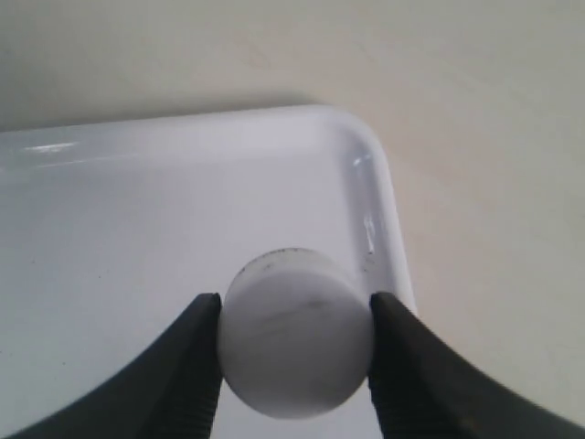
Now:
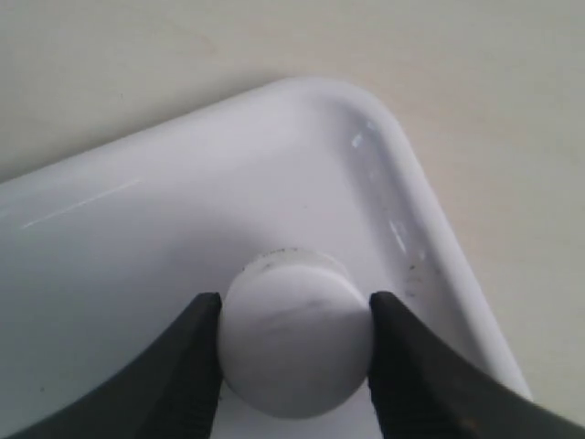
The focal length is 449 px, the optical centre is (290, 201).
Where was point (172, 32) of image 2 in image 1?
[235, 43]
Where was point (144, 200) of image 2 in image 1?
[191, 166]
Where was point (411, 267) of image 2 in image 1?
[370, 253]
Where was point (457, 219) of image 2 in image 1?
[408, 232]
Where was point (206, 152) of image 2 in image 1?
[244, 142]
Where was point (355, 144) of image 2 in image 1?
[354, 165]
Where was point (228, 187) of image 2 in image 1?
[255, 172]
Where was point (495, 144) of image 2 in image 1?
[445, 187]
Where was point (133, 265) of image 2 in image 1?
[175, 211]
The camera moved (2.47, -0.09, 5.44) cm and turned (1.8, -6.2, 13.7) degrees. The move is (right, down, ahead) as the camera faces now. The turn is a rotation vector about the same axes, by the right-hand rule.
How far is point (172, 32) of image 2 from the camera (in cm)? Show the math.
Match in image 1: (235, 43)
Lens distortion: small
Corrected for the turn = (235, 43) rotated by (-1.8, 6.2, -13.7) degrees = (250, 72)
Disparity in x = 250 - 172 = 78 px
Pixels from centre = 250 - 290 = -40 px
Depth = (focal length · move right - pixels from centre · move ahead) / disparity = (449 · 2.47 - (-40) · 5.44) / 78 = (1109.03 - (-217.6)) / 78 = 1326.63 / 78 = 17.0 cm
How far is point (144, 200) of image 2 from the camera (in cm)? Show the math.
Match in image 1: (191, 166)
Lens distortion: small
Corrected for the turn = (191, 166) rotated by (-1.8, 6.2, -13.7) degrees = (237, 199)
Disparity in x = 237 - 144 = 93 px
Pixels from centre = 237 - 290 = -53 px
Depth = (focal length · move right - pixels from centre · move ahead) / disparity = (449 · 2.47 - (-53) · 5.44) / 93 = (1109.03 - (-288.32)) / 93 = 1397.35 / 93 = 15.0 cm
